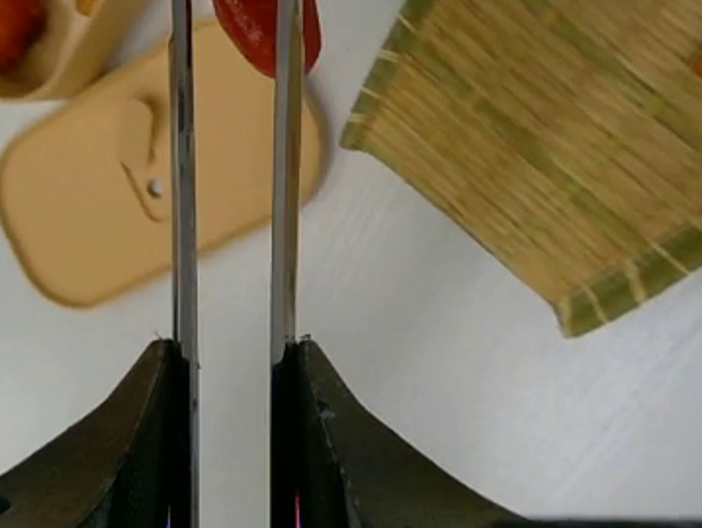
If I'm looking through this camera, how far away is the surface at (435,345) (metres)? 0.365
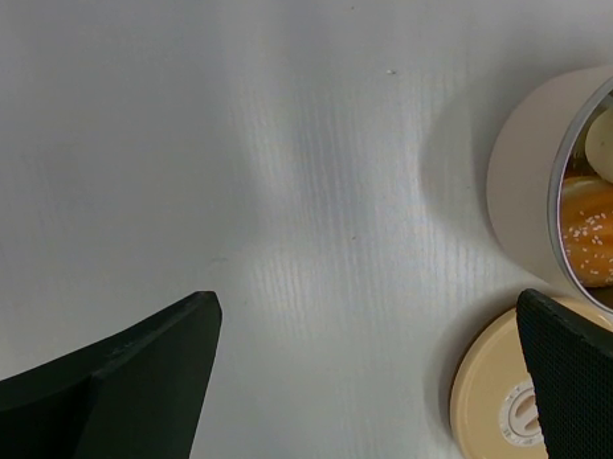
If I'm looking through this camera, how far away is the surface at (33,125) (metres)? 0.219
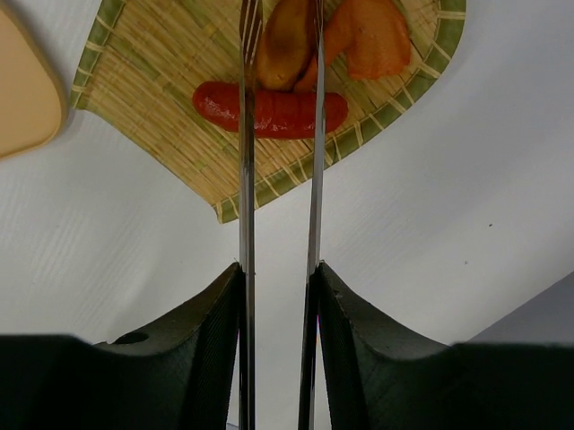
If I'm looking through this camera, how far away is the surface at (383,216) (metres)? 0.297
